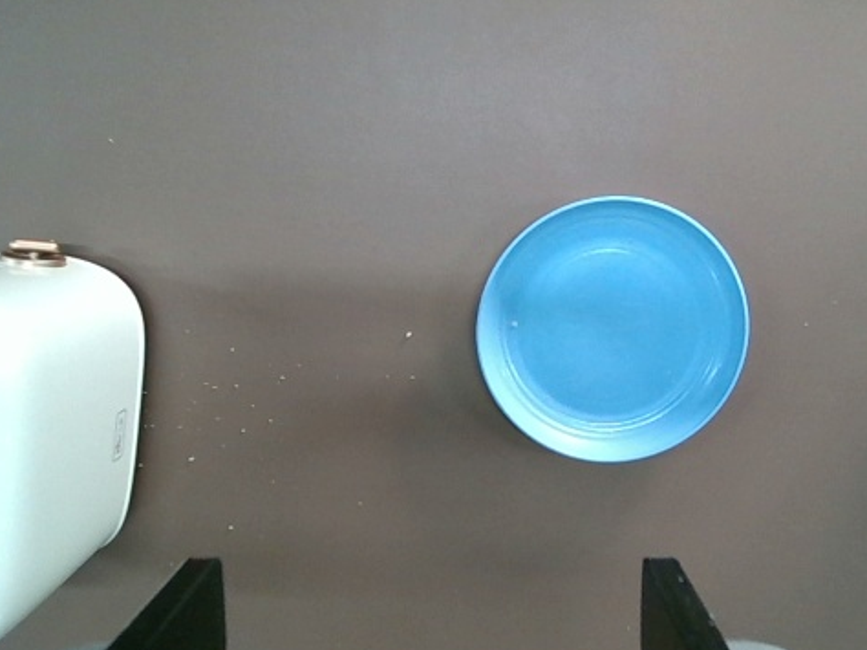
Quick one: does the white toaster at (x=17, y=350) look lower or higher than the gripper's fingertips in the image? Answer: higher
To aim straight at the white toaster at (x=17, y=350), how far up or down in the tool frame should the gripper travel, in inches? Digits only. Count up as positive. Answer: +0.7
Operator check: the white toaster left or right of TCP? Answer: left
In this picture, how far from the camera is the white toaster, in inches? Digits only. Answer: 15.3
